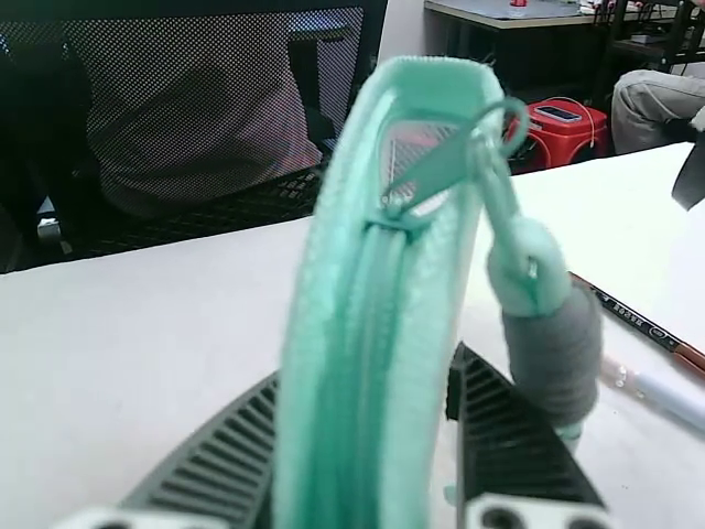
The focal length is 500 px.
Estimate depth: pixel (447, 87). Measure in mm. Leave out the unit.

138

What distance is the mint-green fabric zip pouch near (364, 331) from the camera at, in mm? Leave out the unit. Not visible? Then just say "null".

104

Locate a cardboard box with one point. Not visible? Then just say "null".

null

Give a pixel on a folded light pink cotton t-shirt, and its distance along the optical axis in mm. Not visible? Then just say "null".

null

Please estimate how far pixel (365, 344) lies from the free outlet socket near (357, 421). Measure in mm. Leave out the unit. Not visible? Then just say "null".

null

